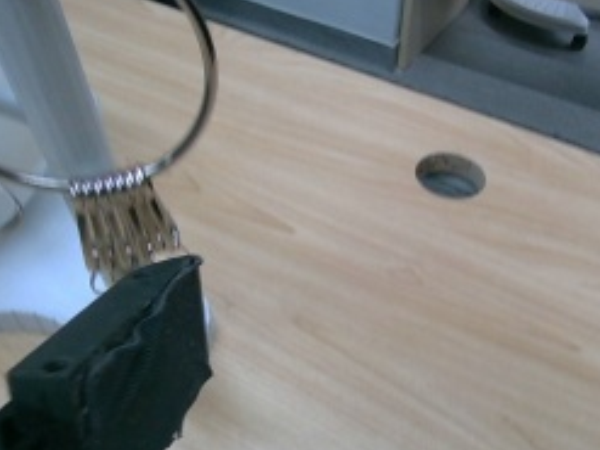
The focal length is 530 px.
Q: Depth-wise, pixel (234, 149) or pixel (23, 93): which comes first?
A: pixel (23, 93)
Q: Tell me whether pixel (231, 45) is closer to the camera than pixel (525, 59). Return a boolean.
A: true
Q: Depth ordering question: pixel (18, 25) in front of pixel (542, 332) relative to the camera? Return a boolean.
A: true
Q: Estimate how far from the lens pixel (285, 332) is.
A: 0.275 m
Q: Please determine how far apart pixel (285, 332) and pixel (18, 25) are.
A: 0.176 m
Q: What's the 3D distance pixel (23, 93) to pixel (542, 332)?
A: 0.253 m
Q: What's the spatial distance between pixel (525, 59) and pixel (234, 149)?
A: 1.622 m
